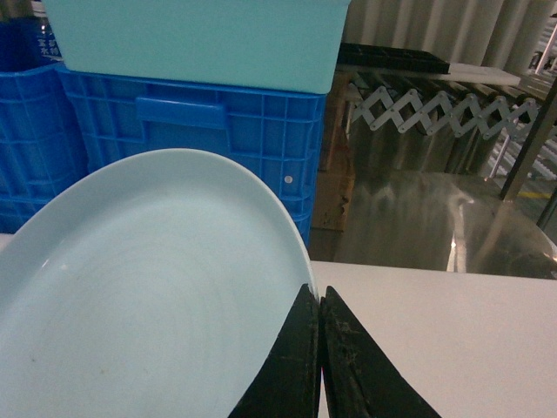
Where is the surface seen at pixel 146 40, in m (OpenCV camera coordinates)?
(-0.143, -0.187, 0.365)

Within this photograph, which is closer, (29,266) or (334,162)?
(29,266)

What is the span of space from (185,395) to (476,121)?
1514mm

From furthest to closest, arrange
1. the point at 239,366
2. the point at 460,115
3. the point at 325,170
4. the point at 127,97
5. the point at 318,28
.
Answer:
the point at 460,115, the point at 325,170, the point at 127,97, the point at 318,28, the point at 239,366

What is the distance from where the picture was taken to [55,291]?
16.6cm

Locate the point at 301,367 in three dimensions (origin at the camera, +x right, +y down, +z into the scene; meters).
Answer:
(0.004, 0.030, 0.069)

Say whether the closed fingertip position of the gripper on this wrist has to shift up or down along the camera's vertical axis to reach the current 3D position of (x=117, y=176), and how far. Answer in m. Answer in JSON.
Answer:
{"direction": "up", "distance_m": 0.043}

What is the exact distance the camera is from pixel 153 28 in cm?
35.7

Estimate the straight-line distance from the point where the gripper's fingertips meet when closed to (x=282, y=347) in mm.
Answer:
30

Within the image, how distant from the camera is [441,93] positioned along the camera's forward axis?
1.290 m

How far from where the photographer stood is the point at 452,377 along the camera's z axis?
1.173ft

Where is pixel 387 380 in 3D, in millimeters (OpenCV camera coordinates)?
(20, 31, 66)

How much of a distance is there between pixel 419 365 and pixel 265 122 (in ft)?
1.035

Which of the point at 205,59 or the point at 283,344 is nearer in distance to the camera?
the point at 283,344

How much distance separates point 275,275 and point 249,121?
31.0 centimetres

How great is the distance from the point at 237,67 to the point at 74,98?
211 millimetres

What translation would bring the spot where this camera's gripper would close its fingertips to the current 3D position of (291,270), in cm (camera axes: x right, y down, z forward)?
(-0.6, -0.4, 2.3)

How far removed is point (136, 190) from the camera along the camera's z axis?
173mm

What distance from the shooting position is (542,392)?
1.150 feet

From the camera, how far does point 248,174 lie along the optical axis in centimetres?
13.8

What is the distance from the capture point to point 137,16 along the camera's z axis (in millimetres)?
352

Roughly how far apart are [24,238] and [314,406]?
0.167 metres

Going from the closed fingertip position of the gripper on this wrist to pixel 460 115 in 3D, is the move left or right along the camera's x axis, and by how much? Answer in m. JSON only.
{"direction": "right", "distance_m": 0.694}

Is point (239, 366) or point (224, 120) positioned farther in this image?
point (224, 120)

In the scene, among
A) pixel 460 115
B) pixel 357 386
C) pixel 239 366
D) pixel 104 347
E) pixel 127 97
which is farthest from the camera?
pixel 460 115

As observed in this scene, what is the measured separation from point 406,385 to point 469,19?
2187 mm

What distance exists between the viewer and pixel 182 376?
126 mm
